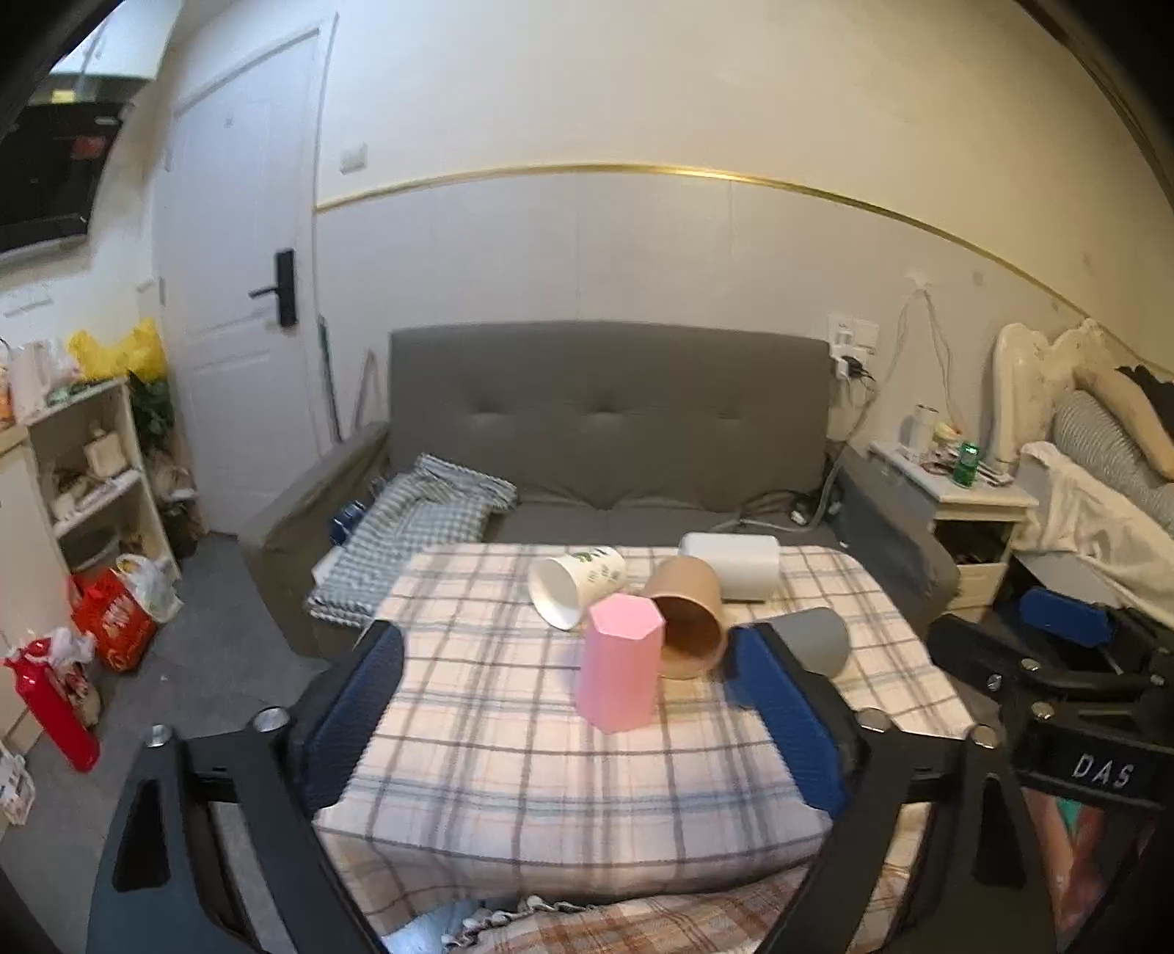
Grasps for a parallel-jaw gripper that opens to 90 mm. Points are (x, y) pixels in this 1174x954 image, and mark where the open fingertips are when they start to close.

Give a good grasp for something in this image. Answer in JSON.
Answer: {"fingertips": [[569, 647], [672, 655]]}

